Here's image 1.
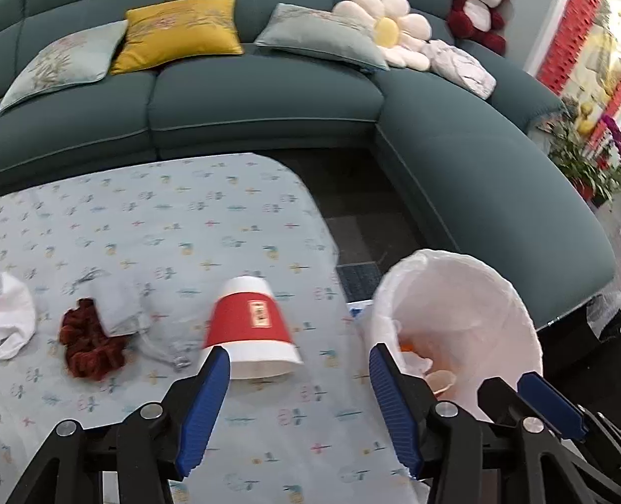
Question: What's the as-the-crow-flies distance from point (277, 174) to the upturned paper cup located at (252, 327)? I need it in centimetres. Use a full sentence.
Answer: Between point (277, 174) and the upturned paper cup located at (252, 327), the distance is 26.0cm.

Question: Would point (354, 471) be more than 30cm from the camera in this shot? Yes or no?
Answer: No

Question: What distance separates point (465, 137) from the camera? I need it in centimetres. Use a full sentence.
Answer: The distance between the camera and point (465, 137) comes out to 74.0cm.

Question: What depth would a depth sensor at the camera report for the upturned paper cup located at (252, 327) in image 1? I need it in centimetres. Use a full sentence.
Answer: The upturned paper cup located at (252, 327) in image 1 sits 24.8cm from the camera.

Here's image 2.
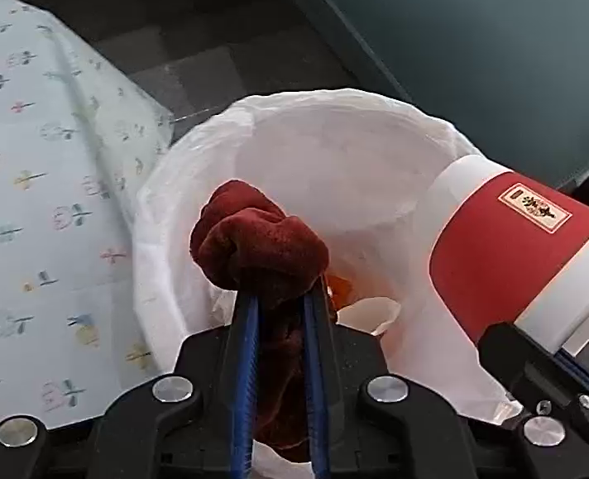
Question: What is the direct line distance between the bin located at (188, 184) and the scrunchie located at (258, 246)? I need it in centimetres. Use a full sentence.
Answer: The real-world distance between the bin located at (188, 184) and the scrunchie located at (258, 246) is approximately 18.1cm.

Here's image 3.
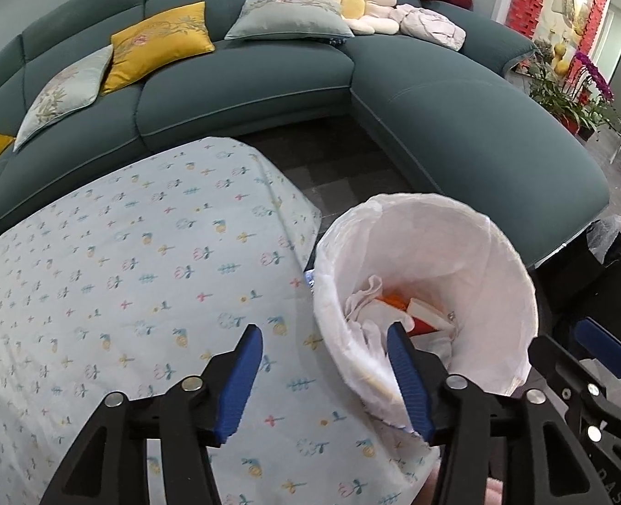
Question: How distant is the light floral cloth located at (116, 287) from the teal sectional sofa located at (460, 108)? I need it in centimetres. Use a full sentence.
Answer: From the teal sectional sofa located at (460, 108) to the light floral cloth located at (116, 287) it is 76.9cm.

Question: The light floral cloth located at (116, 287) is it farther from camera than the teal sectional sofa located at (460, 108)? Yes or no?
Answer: No

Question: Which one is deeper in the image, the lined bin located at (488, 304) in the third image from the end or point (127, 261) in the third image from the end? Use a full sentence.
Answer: Between the lined bin located at (488, 304) in the third image from the end and point (127, 261) in the third image from the end, the one that lies farther from the camera is the lined bin located at (488, 304) in the third image from the end.

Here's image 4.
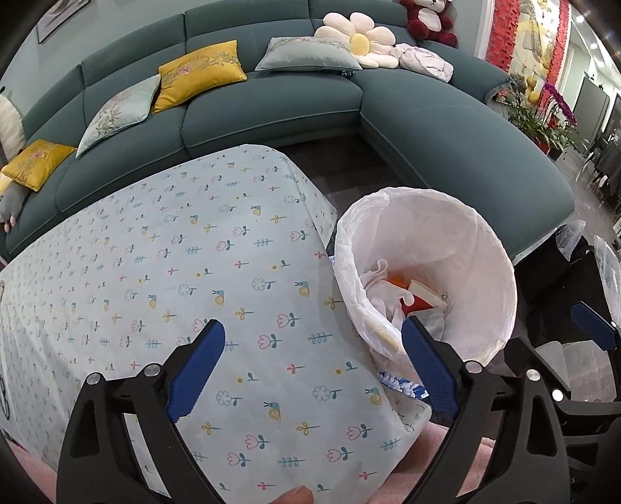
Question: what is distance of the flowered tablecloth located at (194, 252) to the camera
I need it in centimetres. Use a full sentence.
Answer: From the viewpoint of this photo, the flowered tablecloth located at (194, 252) is 28.9cm away.

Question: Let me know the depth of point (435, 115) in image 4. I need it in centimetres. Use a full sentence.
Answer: From where the picture was taken, point (435, 115) in image 4 is about 58.7cm away.

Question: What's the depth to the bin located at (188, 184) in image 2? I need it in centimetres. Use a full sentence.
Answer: The camera is separated from the bin located at (188, 184) in image 2 by 28.2cm.

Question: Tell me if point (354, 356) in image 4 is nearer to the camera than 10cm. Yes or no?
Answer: No

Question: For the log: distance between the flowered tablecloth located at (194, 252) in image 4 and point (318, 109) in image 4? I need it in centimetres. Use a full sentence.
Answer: The real-world distance between the flowered tablecloth located at (194, 252) in image 4 and point (318, 109) in image 4 is approximately 72.7cm.

